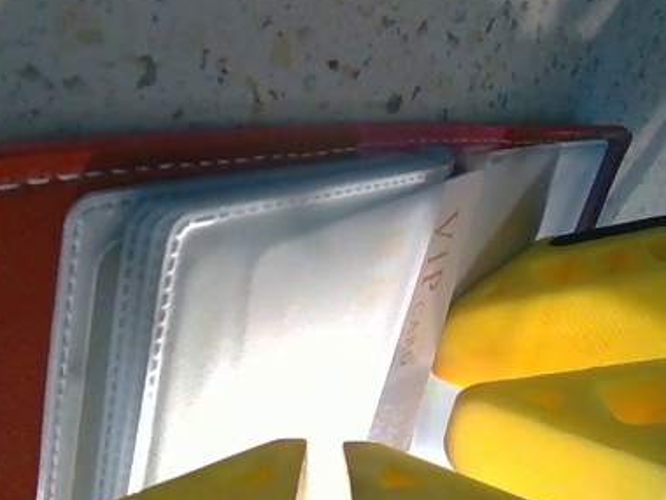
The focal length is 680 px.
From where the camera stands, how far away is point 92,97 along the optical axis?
7.0 cm

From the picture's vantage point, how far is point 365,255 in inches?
3.94

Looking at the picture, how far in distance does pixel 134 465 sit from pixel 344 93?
5.7 centimetres

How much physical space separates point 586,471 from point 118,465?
0.216ft

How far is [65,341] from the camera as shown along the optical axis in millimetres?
71

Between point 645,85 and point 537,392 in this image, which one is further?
point 645,85

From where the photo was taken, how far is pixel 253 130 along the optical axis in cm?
8.4

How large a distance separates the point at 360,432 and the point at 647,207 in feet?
0.54

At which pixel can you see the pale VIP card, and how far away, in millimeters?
(419, 334), 127 millimeters

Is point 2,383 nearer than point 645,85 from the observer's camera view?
Yes

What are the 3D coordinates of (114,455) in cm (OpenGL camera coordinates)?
(-2.6, -2.4, -8.0)

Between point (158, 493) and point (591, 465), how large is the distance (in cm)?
6.2

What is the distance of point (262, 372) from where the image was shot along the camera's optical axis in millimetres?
93

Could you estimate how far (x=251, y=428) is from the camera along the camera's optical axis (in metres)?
0.10

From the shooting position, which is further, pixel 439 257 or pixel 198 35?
pixel 439 257

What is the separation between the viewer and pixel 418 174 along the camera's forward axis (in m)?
0.10

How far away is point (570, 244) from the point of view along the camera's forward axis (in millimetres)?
152

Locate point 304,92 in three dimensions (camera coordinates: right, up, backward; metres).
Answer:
(-0.004, 0.021, -0.092)
